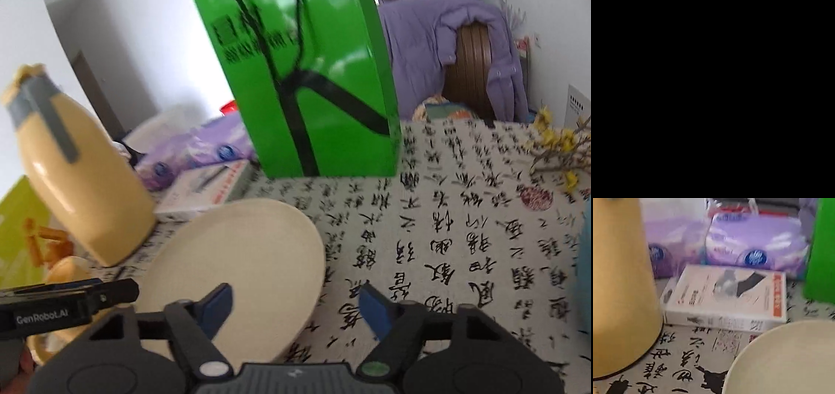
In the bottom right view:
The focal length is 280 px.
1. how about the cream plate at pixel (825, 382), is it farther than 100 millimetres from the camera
yes
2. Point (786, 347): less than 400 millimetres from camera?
yes
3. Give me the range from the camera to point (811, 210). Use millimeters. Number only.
928
